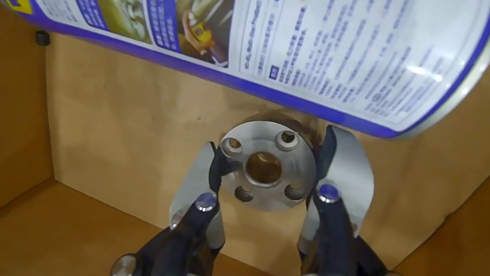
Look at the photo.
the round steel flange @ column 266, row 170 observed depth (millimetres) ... 110
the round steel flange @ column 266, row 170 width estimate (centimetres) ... 4
